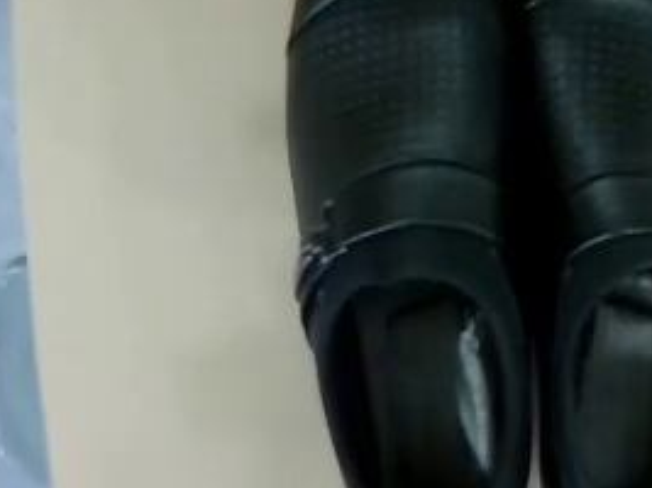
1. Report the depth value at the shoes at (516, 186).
28.7 centimeters
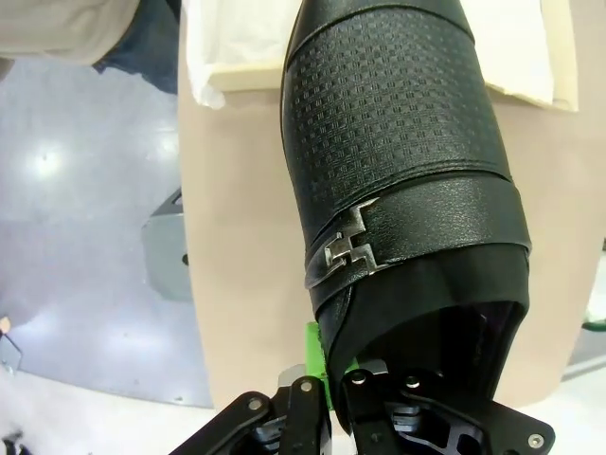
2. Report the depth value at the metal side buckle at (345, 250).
11.0 centimeters
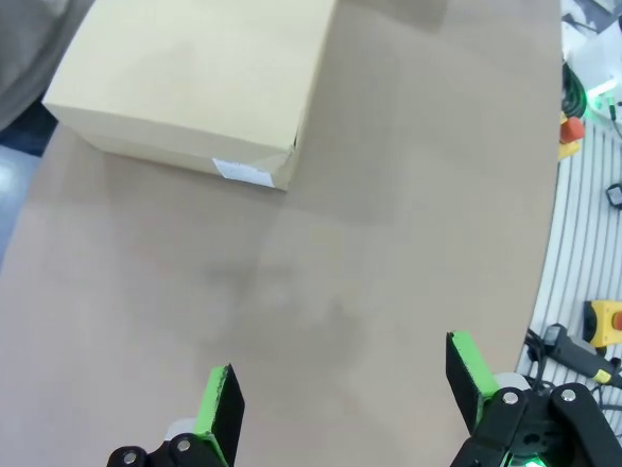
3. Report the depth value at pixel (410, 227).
39.9 centimeters
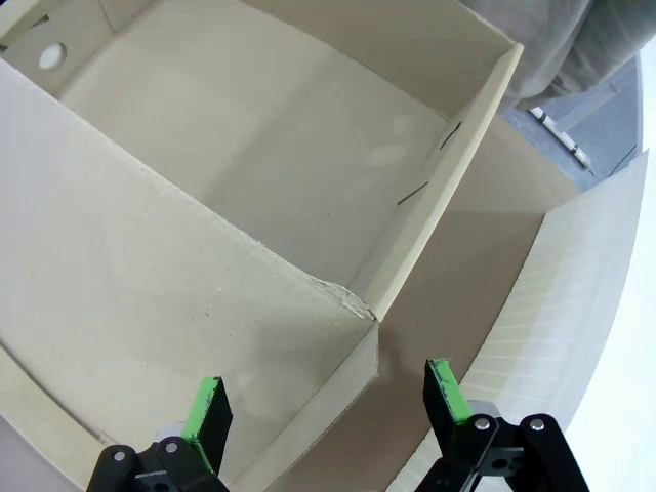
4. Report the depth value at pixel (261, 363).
15.2 centimeters
